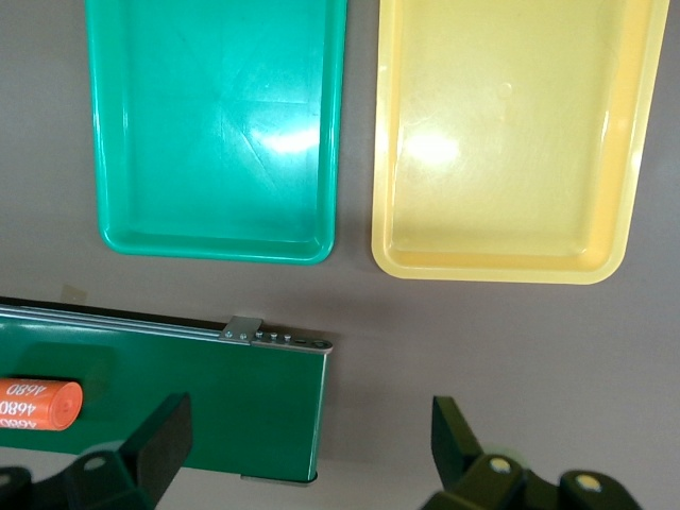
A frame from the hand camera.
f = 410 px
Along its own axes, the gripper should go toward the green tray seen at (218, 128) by 119 millimetres left and 164 millimetres up.
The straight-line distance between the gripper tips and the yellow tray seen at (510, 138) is 373 millimetres.
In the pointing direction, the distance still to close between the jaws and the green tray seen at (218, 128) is 296 millimetres.
